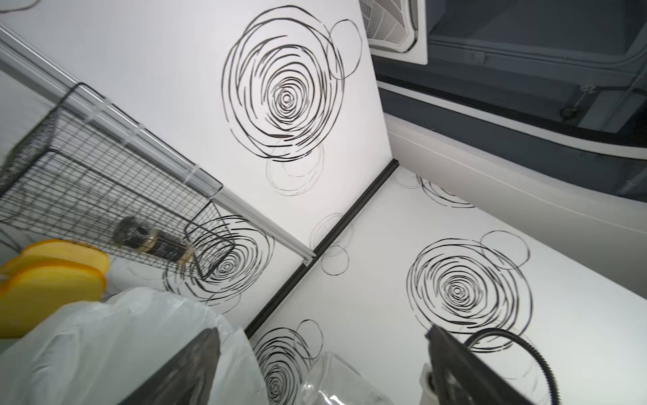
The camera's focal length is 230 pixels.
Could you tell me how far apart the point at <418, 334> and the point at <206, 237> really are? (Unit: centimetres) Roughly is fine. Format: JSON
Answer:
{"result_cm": 68}
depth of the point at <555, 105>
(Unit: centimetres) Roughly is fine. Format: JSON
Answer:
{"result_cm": 169}
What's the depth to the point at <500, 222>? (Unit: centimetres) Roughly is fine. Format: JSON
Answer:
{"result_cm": 73}
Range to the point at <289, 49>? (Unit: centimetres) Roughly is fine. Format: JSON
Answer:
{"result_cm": 49}
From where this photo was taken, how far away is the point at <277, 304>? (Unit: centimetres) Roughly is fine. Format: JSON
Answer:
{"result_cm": 91}
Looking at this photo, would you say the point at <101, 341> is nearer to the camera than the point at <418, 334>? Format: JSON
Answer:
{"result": true}
